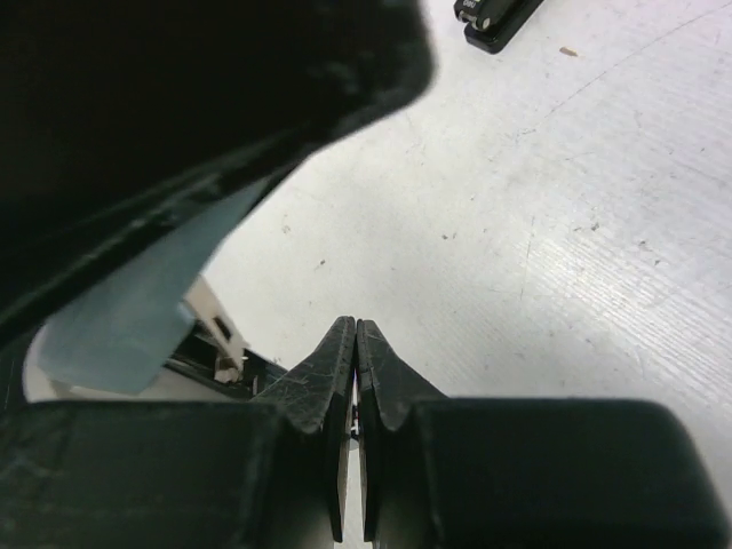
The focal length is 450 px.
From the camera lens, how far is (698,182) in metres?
0.21

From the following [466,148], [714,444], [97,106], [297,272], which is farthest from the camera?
[297,272]

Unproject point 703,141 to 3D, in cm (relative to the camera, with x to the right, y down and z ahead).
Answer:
(16.5, -6.4, 21.6)

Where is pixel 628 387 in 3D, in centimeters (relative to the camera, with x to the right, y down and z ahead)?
(12.3, 5.3, 20.8)

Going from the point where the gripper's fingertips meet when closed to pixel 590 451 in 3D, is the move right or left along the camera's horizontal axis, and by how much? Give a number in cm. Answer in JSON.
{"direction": "right", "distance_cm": 1.9}

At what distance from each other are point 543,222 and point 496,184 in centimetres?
3.9

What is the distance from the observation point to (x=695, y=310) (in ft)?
0.66

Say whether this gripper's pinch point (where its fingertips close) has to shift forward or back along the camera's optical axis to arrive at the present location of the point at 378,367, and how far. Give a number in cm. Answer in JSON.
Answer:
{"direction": "back", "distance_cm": 5.0}

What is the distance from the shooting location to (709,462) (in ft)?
0.61

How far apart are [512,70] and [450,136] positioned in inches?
2.19

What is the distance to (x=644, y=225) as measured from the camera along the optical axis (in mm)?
221

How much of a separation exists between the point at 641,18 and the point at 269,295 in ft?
0.98

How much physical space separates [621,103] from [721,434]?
0.555ft

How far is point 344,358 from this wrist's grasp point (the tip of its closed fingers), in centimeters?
4.2

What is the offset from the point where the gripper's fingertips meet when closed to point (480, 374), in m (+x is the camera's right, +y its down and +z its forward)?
(0.068, 0.037, 0.099)

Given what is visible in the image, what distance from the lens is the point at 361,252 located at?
317mm

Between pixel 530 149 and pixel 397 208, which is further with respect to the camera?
pixel 397 208

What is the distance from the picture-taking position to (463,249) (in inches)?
10.74

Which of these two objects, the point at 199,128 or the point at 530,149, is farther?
the point at 530,149

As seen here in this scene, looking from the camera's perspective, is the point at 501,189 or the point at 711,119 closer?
the point at 711,119

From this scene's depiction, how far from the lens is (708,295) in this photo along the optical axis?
0.655ft

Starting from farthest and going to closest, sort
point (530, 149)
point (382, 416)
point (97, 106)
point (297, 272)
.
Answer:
1. point (297, 272)
2. point (530, 149)
3. point (382, 416)
4. point (97, 106)

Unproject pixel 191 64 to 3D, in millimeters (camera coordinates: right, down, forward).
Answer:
(-15, -18, 38)

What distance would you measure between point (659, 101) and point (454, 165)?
0.11 metres

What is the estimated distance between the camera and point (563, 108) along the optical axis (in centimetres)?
26.0

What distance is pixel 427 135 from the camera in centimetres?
31.0

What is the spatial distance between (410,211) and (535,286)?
9.9cm
